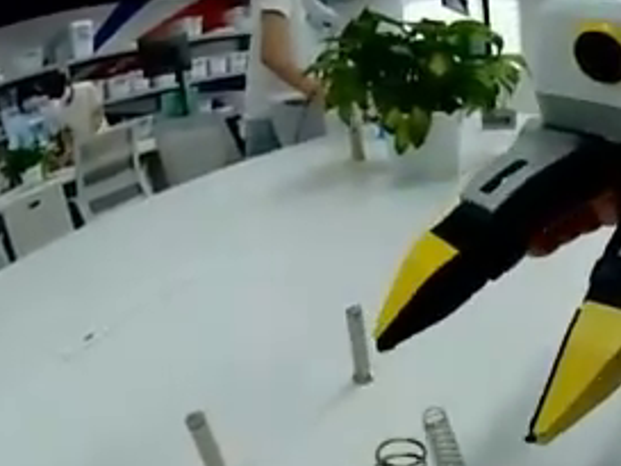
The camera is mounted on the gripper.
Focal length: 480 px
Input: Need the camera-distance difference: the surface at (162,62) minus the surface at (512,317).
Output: around 142.2 in
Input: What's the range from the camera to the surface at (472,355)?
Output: around 13.2 in
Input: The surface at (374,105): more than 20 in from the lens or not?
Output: yep
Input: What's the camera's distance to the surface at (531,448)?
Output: around 9.3 in
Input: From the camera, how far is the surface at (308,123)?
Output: around 63.8 in
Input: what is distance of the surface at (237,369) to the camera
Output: around 14.8 in
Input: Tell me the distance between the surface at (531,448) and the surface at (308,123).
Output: around 58.2 in
